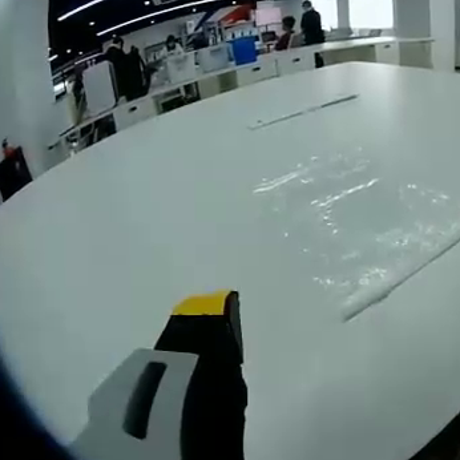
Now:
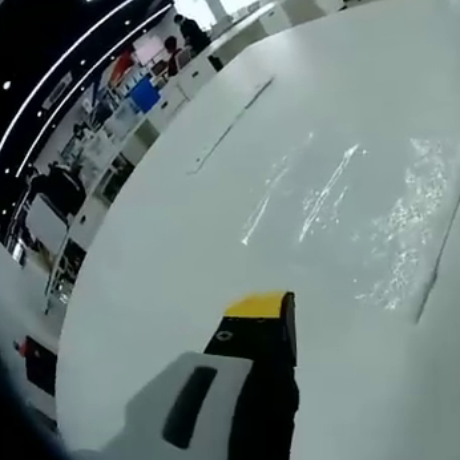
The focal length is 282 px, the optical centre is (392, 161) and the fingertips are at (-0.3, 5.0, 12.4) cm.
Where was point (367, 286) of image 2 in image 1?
[328, 275]
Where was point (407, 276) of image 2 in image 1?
[364, 284]
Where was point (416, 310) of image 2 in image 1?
[352, 312]
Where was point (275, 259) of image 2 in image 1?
[266, 226]
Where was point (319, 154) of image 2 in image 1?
[353, 167]
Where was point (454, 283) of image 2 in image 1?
[402, 306]
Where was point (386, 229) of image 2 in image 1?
[371, 243]
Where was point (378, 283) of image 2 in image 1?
[336, 278]
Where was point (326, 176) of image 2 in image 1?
[345, 186]
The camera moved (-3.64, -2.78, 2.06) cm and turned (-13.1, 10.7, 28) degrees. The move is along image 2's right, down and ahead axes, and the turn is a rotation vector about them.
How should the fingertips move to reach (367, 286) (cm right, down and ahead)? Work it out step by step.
Same point in image 1: (328, 275)
Lens distortion: significant, but it mostly cancels in the depth
With the camera's turn undone = (328, 275) rotated by (13.1, -10.7, -28) degrees = (324, 239)
Disparity in y = 239 - 286 = -47 px
Pixels from centre = 239 - 161 = 78 px
Depth = (focal length × move down - pixels from centre × move ahead) / disparity = (282 × (-2.78) - 78 × 2.06) / (-47) = (-783.96 - 160.68) / (-47) = -944.64 / (-47) = 20.1 cm
Right of the camera ≈ -1.9 cm
Down from the camera ≈ 9.6 cm
From the fingertips = (right, down, depth) - fingertips = (-1.9, 9.6, 20.1) - (-0.3, 5.0, 12.4) = (-1.6, 4.6, 7.7) cm
Between the fingers? no
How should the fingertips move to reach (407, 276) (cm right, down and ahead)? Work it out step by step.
Same point in image 1: (364, 284)
Lens distortion: small
With the camera's turn undone = (364, 284) rotated by (13.1, -10.7, -28) degrees = (359, 228)
Disparity in x = 359 - 407 = -48 px
Pixels from centre = 359 - 392 = -33 px
Depth = (focal length × move right - pixels from centre × move ahead) / disparity = (282 × (-3.64) - (-33) × 2.06) / (-48) = (-1026.48 - (-67.98)) / (-48) = -958.5 / (-48) = 20.0 cm
Right of the camera ≈ 1.1 cm
Down from the camera ≈ 8.7 cm
From the fingertips = (right, down, depth) - fingertips = (1.1, 8.7, 20.0) - (-0.3, 5.0, 12.4) = (1.4, 3.7, 7.6) cm
Between the fingers? no
